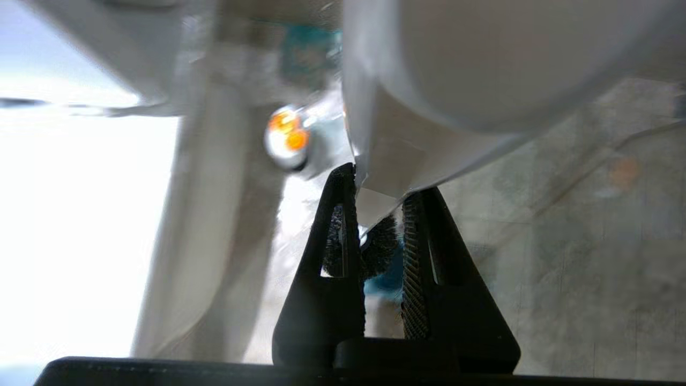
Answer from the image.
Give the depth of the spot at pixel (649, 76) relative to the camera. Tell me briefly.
Measured from the camera, the spot at pixel (649, 76) is 72.9 cm away.
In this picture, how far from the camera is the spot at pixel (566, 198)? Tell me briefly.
The camera sees the spot at pixel (566, 198) at a depth of 69.5 cm.
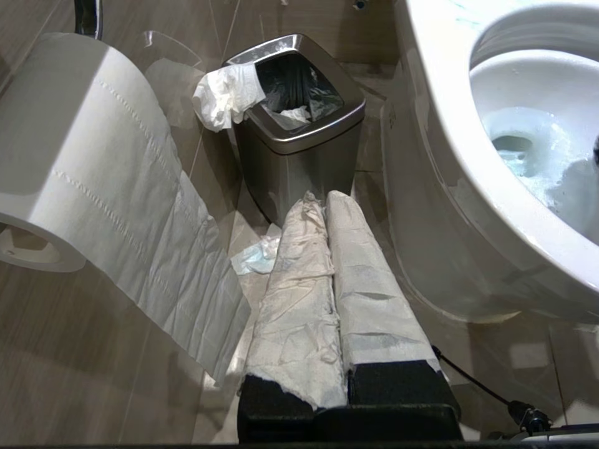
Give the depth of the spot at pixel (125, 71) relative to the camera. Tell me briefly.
Measured from the camera, the spot at pixel (125, 71) is 20.3 cm away.
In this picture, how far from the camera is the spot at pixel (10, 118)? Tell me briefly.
The camera sees the spot at pixel (10, 118) at a depth of 16.7 cm.
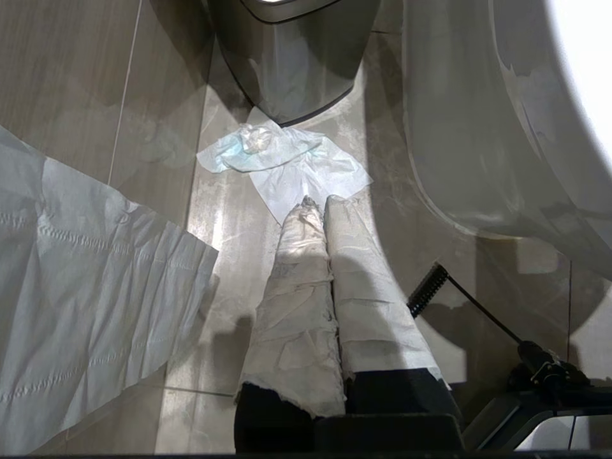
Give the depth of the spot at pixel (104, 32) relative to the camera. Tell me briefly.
Measured from the camera, the spot at pixel (104, 32) is 35.1 cm away.
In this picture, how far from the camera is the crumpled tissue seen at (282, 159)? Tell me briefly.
The camera sees the crumpled tissue seen at (282, 159) at a depth of 65.6 cm.
